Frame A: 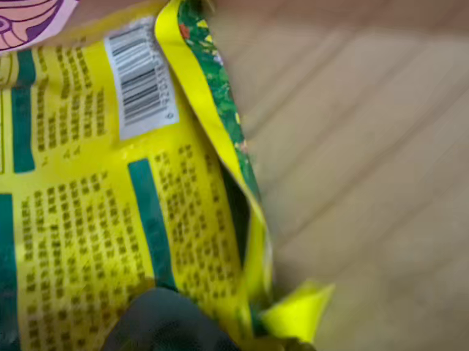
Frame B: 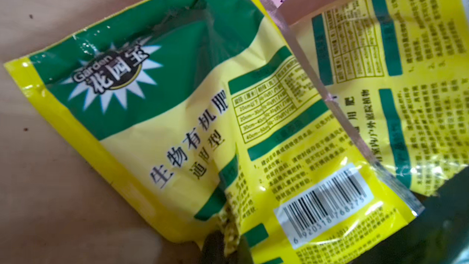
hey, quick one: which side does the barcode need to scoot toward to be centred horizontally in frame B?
left
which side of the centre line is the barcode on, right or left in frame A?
left
